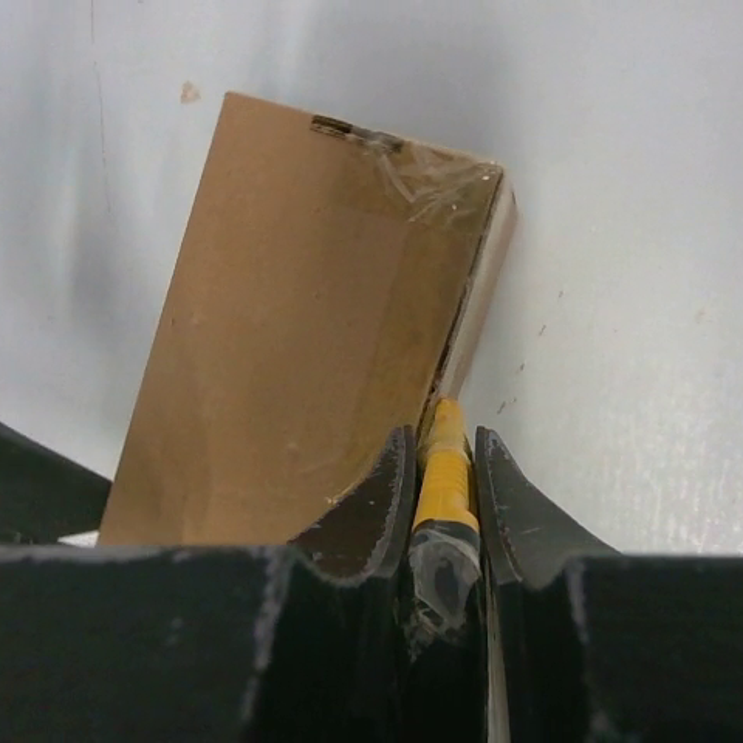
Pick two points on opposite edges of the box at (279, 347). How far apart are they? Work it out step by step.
True size ≈ 9.5 cm
Opposite edges: (163, 314), (439, 394)
Size in the image = √((439 - 163)² + (394 - 314)²) = 287 px
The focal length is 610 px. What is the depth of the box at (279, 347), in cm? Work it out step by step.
Distance = focal length · true size / size in the image = 610 · 9.5 / 287 = 20.2 cm
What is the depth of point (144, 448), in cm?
20.1
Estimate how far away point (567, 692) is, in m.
0.042
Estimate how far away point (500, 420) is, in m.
0.226
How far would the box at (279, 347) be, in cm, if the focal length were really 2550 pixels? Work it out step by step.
Distance = focal length · true size / size in the image = 2550 · 9.5 / 287 = 84.4 cm
